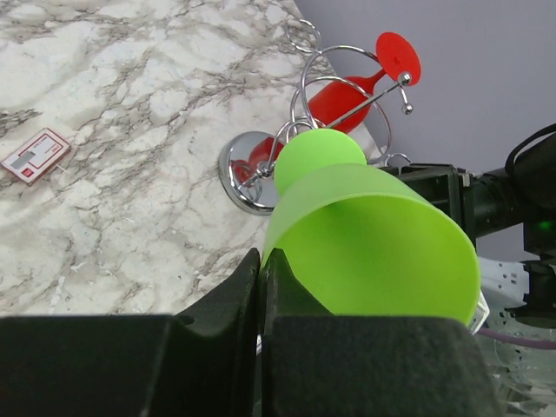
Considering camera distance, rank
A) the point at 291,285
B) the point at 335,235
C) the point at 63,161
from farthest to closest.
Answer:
the point at 63,161
the point at 335,235
the point at 291,285

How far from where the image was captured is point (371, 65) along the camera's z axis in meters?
0.734

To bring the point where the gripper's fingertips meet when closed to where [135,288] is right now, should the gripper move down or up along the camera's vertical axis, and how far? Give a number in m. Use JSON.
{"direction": "down", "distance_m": 0.084}

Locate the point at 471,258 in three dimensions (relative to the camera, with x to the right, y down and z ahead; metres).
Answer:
(0.075, 0.018, 0.133)

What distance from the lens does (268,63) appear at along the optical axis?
25.83 inches

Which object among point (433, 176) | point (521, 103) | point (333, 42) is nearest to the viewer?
point (433, 176)

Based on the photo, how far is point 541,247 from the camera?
0.312 meters

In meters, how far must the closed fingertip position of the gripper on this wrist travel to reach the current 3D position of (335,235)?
0.063

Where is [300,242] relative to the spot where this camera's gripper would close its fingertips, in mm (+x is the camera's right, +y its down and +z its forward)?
(18, -2, 41)

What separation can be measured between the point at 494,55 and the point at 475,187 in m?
0.417

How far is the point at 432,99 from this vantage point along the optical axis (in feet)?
2.227

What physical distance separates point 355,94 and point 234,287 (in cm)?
44.0

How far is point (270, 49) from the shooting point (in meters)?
0.668

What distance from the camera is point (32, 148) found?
1.371ft

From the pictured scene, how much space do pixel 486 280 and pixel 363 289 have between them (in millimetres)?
420

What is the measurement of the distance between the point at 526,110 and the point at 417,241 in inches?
22.39

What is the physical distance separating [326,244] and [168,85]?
1.512ft

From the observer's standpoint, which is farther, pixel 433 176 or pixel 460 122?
pixel 460 122

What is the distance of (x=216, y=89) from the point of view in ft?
1.926

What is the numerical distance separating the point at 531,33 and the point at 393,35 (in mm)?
266

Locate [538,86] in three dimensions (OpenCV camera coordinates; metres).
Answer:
(0.416, -0.205, 0.545)

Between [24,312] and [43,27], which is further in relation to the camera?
[43,27]

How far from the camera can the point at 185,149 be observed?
535 mm

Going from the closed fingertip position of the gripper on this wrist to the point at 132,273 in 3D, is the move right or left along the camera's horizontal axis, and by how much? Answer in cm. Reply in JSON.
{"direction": "left", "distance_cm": 19.4}

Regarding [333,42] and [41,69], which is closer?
[41,69]

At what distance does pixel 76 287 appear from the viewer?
423 millimetres

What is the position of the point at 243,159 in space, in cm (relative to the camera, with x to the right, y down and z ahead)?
(-6.2, -8.8, 56.1)
